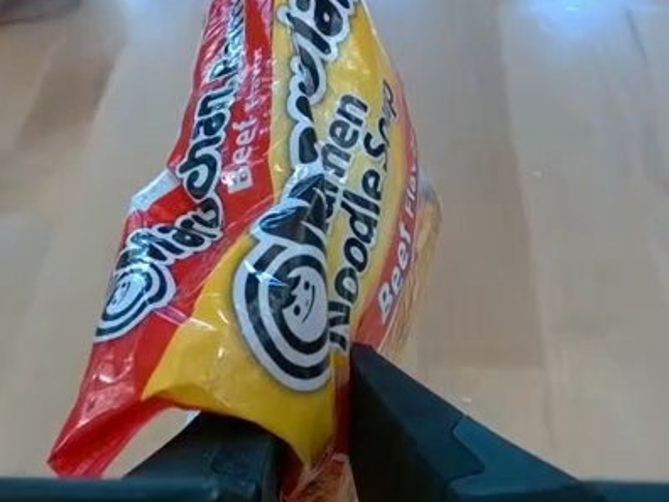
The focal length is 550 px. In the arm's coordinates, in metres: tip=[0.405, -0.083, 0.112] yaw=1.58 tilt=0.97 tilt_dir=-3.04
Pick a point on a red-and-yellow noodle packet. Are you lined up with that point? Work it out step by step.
Red-and-yellow noodle packet: pixel (282, 223)
Going straight down, the gripper lands at: (310, 365)
Gap right in the image: about -0.001 m
Gap up in the image: about 0.008 m
Image right, in the arm's axes = (cos(yaw), sin(yaw)) = (cos(1.58), sin(1.58)) = (-0.009, 1.000)
Image up, in the arm's axes = (-sin(yaw), cos(yaw)) = (-1.000, -0.009)
Move = gap right * image right + gap up * image up = -0.001 * (-0.009, 1.000) + 0.008 * (-1.000, -0.009) = (-0.008, -0.001) m
Goal = tip + move = (0.405, -0.083) + (-0.008, -0.001) = (0.397, -0.084) m
Length of the move = sqrt((-0.008)^2 + (-0.001)^2) = 0.008 m
Lined up (within 0.02 m)? 0.008 < 0.02, so yes
